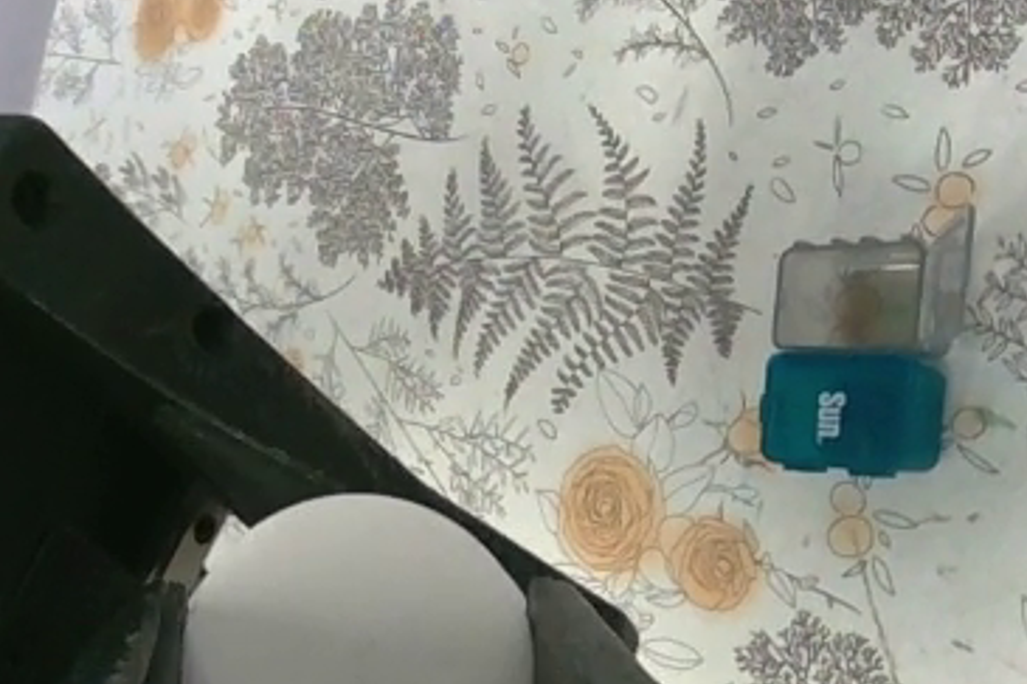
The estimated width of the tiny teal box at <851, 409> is 3.0 centimetres.
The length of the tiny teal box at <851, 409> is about 4.3 centimetres.
